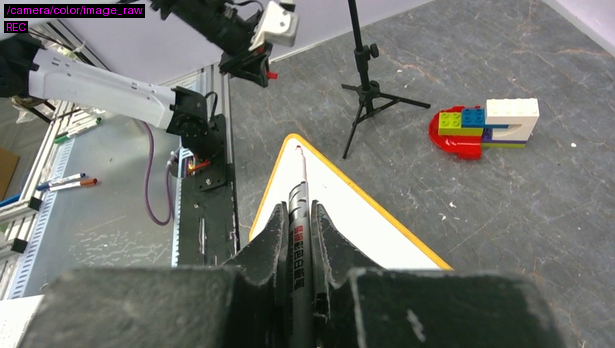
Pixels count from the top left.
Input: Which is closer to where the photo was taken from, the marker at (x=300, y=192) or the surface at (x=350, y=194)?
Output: The marker at (x=300, y=192) is in front.
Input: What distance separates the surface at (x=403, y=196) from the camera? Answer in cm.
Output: Close to 50.5 centimeters.
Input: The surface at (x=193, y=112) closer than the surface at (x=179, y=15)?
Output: No
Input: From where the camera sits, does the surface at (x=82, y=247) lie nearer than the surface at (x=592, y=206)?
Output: No
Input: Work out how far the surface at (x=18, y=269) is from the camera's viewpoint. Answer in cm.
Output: Roughly 66.3 centimeters from the viewpoint.
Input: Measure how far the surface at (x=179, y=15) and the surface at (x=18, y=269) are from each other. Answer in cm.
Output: About 65.4 centimeters.
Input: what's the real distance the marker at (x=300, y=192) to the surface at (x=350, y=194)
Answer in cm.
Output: Close to 21.2 centimeters.
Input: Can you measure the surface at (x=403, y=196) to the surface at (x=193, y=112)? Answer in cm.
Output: Best guess: 39.4 centimeters.
